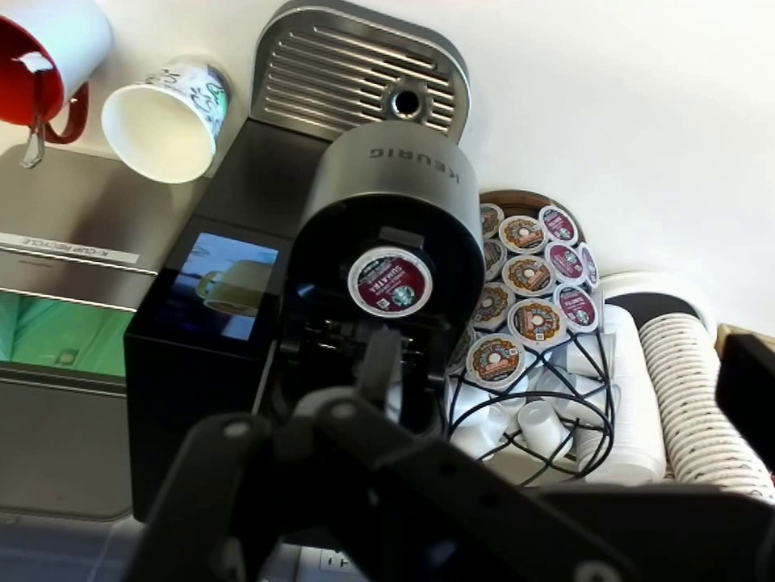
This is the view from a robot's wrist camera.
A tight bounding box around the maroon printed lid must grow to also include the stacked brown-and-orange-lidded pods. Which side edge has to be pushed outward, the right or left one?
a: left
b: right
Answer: b
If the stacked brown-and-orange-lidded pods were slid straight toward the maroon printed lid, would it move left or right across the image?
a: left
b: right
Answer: a
